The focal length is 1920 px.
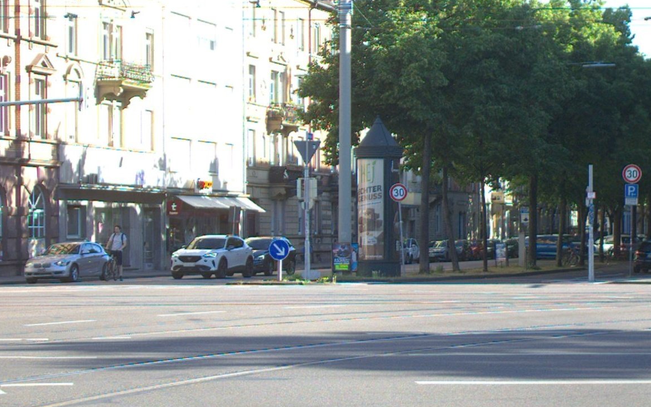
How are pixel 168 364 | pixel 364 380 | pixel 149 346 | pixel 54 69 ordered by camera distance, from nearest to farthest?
pixel 364 380
pixel 168 364
pixel 149 346
pixel 54 69

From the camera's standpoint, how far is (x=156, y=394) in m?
15.7

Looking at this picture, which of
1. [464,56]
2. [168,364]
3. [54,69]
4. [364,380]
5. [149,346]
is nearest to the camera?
[364,380]

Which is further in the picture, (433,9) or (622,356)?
(433,9)

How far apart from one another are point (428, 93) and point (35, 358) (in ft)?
160

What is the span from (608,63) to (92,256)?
24.8m

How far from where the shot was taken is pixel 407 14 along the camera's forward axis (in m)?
67.3

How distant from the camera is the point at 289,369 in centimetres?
1824

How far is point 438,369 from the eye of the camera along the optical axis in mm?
18438

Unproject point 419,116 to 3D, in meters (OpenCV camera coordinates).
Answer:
(3.41, -3.15, 69.70)

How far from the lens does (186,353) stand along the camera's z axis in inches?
797

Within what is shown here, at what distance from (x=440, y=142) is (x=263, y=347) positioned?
2120 inches

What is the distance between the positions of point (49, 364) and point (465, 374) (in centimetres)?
407

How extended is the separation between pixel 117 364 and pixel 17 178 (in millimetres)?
54469

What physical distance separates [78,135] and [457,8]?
1761 cm

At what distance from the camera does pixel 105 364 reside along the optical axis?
1880 cm

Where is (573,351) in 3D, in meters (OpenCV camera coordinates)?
(2.69, 1.59, 20.77)

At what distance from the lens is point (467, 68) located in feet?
228

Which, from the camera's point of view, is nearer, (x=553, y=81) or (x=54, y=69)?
(x=553, y=81)

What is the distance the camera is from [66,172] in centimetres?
7592

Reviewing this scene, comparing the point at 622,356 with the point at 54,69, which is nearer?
the point at 622,356

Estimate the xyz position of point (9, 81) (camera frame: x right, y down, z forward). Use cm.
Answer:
(-1180, -454, 7201)

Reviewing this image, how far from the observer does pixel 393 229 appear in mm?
64964
